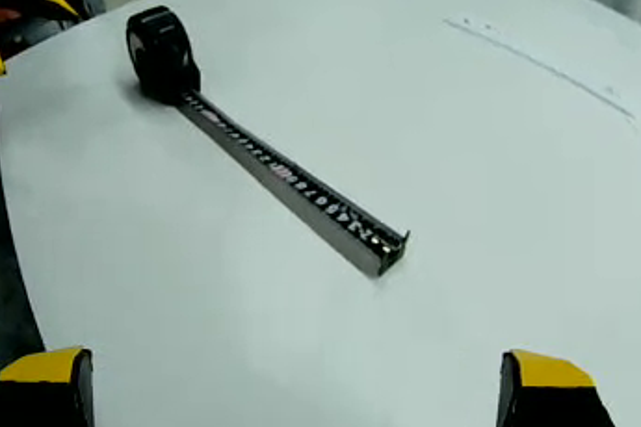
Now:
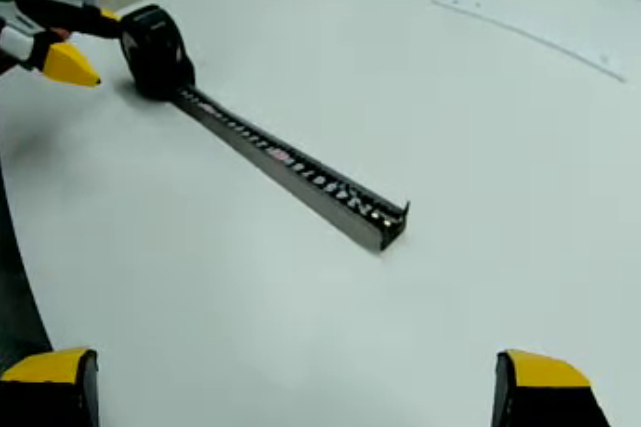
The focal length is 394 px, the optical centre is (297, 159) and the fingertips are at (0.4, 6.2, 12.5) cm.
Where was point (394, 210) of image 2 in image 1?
[394, 237]
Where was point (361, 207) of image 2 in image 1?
[361, 231]
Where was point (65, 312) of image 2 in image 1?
[59, 313]
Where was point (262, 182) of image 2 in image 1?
[263, 197]
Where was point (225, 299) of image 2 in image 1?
[221, 314]
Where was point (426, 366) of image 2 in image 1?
[416, 391]
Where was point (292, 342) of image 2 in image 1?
[286, 361]
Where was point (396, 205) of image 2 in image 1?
[396, 232]
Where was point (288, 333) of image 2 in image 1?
[283, 352]
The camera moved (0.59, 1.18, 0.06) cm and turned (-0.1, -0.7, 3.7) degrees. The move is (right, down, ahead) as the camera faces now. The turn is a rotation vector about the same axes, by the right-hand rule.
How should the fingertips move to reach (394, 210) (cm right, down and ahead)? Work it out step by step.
Match in image 1: (394, 237)
Lens distortion: small
With the camera's turn undone = (394, 237) rotated by (0.1, 0.7, -3.7) degrees = (404, 230)
Parallax in y = 230 − 210 = 20 px
Pixels from centre = 230 − 159 = 71 px
Depth = (focal length × move down − pixels from centre × move ahead) ÷ parallax = (394 × 1.18 − 71 × 0.06) ÷ 20 = (464.92 − 4.26) ÷ 20 = 460.66 ÷ 20 = 23.0 cm
Right of the camera ≈ 5.8 cm
Down from the camera ≈ 3.1 cm
From the fingertips = (right, down, depth) − fingertips = (5.8, 3.1, 23.0) − (0.4, 6.2, 12.5) = (5.4, -3.1, 10.5) cm
Between the fingers? no
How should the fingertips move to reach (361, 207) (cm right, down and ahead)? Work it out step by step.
Match in image 1: (361, 231)
Lens distortion: too large to triangulate
Depth by eye ≈ 23.3 cm
Right of the camera = (x − centre x) × depth ÷ focal length = (361 − 297) × 23.3 ÷ 394 = 3.8 cm
Down from the camera = (y − centre y) × depth ÷ focal length = (207 − 159) × 23.3 ÷ 394 = 2.8 cm
From the fingertips = (right, down, depth) − fingertips = (3.8, 2.8, 23.3) − (0.4, 6.2, 12.5) = (3.4, -3.4, 10.8) cm
Between the fingers? no
